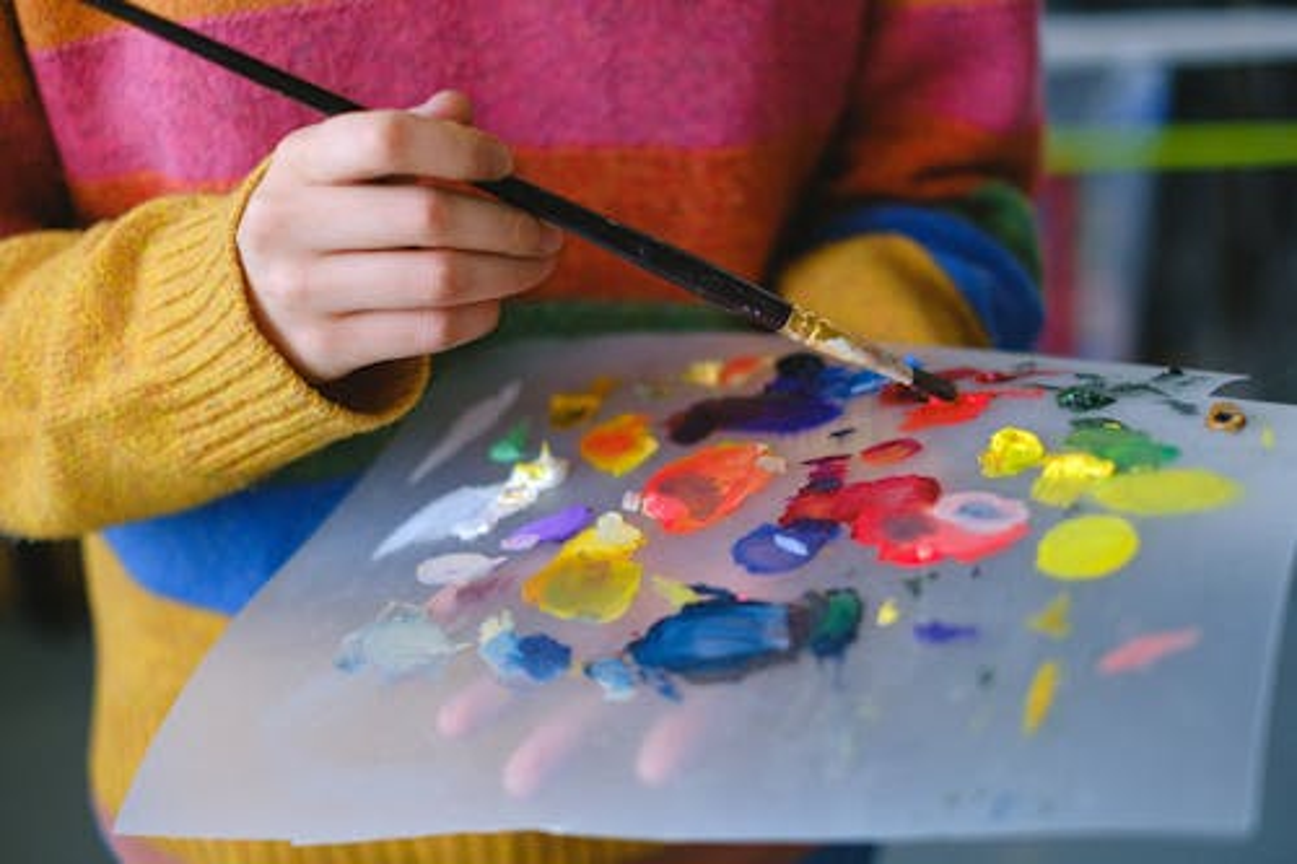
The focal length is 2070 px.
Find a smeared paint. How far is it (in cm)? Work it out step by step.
Pixel: (743, 636)
Edge pixels: (587, 668), (862, 613)
Apparent size = sqrt((862 - 587)**2 + (668 - 613)**2) = 280 px
Physical size ~ 7.7 cm
Depth = focal length * physical size / apparent size = 2070 * 7.7 / 280 = 56.9 cm
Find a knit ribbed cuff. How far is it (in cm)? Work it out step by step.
Pixel: (237, 356)
Edge pixels: (151, 237), (309, 450)
Apparent size = sqrt((309 - 151)**2 + (450 - 237)**2) = 265 px
Physical size ~ 7.9 cm
Depth = focal length * physical size / apparent size = 2070 * 7.9 / 265 = 61.7 cm
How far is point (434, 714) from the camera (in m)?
0.575
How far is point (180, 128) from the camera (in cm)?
66.7
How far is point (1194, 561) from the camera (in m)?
0.543
